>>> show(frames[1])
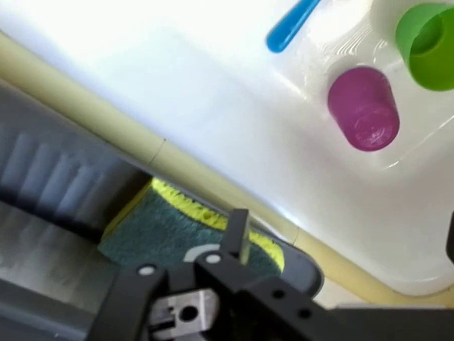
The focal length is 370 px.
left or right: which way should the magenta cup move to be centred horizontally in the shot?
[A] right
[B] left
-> [B]
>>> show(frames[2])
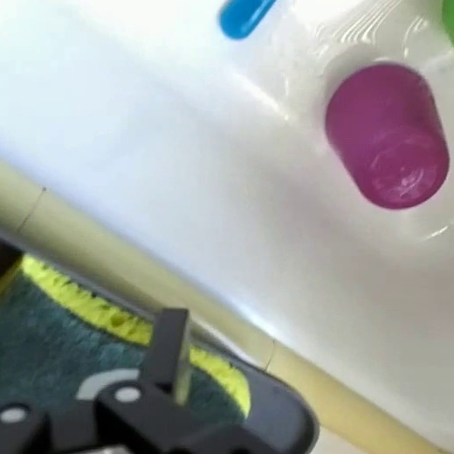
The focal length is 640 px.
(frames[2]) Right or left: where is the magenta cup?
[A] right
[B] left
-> [A]
